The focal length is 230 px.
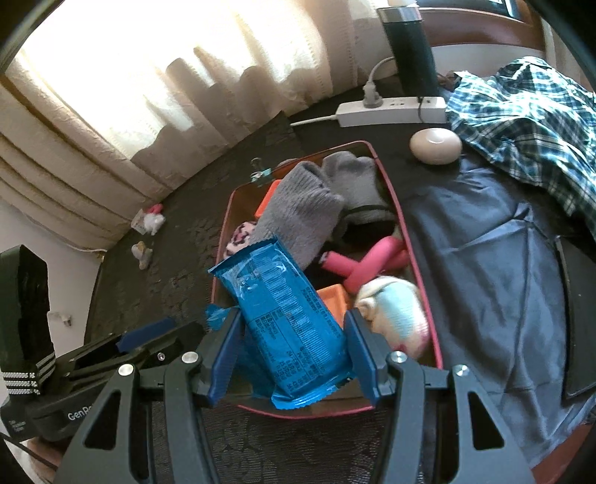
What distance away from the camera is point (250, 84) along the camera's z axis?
0.363m

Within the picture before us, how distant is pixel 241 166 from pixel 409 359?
0.419 meters

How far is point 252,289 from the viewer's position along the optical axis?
117mm

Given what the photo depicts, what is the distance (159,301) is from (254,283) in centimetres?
32.1

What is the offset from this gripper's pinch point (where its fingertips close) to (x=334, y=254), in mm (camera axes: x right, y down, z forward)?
(31, -36, 48)

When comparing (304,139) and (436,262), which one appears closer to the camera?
(436,262)

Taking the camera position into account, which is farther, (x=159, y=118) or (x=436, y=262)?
(x=159, y=118)

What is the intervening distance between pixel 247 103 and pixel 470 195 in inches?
17.38

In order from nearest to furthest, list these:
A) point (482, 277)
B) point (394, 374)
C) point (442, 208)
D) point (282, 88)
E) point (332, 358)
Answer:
point (394, 374)
point (332, 358)
point (482, 277)
point (442, 208)
point (282, 88)

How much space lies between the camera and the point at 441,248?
0.184 m

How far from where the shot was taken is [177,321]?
30.1 centimetres

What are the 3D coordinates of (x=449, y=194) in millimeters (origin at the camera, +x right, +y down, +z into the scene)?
(171, -65, 202)

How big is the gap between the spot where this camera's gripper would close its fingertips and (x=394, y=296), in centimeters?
6.2

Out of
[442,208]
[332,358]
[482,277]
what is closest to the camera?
[332,358]

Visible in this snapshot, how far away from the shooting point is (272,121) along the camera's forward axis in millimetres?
427

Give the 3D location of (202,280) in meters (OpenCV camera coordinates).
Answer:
(-0.134, 0.038, 0.315)

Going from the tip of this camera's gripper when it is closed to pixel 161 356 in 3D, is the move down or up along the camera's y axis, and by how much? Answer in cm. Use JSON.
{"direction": "down", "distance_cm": 2.5}

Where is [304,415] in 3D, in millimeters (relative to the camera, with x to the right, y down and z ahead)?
(7, 105, 122)

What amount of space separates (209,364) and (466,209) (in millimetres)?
255

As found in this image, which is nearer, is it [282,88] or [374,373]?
[374,373]

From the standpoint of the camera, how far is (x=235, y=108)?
40.7 centimetres

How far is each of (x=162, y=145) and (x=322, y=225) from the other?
1.559ft

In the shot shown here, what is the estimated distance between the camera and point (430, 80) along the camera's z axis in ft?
0.765

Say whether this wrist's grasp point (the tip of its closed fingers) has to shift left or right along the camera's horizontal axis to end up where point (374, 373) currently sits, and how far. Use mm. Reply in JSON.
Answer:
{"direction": "right", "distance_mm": 27}

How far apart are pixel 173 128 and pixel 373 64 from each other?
0.462 meters

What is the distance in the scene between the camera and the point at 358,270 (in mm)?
168

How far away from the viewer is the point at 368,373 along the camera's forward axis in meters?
0.073
